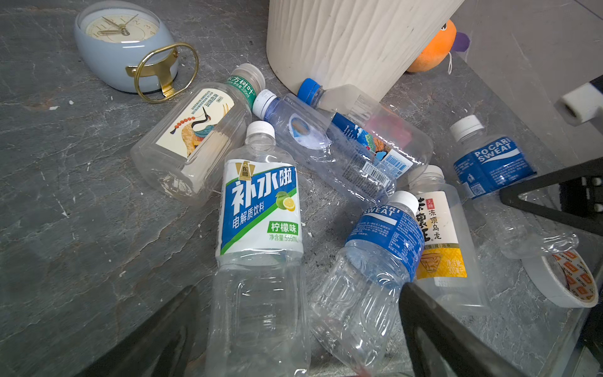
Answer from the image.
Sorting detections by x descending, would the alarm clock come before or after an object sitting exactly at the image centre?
after

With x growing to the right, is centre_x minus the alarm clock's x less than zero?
no

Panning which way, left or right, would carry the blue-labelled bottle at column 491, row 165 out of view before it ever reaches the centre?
left

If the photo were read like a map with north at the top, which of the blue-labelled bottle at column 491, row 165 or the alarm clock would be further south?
the blue-labelled bottle

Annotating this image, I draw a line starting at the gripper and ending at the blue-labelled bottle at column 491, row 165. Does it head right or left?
right

